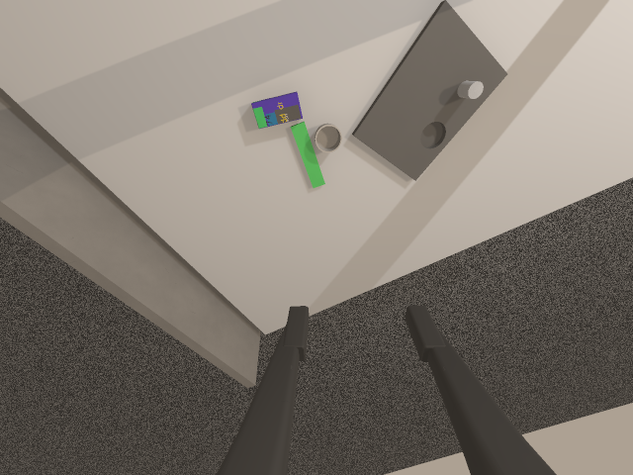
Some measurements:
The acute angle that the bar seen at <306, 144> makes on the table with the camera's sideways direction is 71 degrees.
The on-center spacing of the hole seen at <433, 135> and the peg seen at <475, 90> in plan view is 69 millimetres.
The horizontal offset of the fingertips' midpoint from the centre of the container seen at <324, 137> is 33 millimetres.
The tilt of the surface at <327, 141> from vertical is 89 degrees.
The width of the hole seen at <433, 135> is 40 millimetres.
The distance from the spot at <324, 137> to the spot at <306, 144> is 31 millimetres.
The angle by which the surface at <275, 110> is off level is 0 degrees.
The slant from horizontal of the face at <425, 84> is 0 degrees.
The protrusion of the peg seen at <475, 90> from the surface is 26 millimetres.
